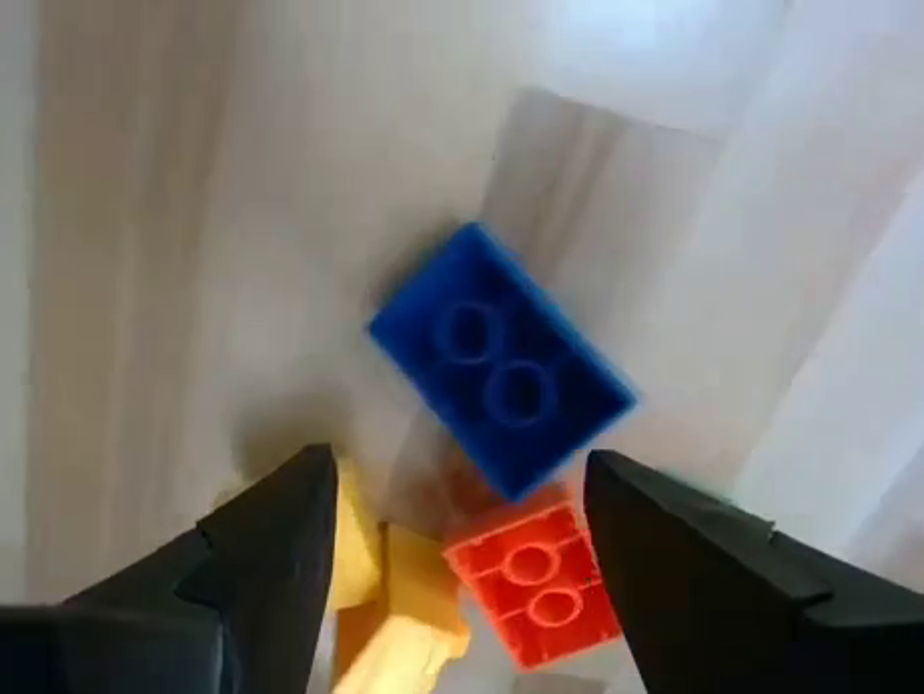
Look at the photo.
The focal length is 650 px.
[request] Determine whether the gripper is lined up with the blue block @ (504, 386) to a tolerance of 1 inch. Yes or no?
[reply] yes
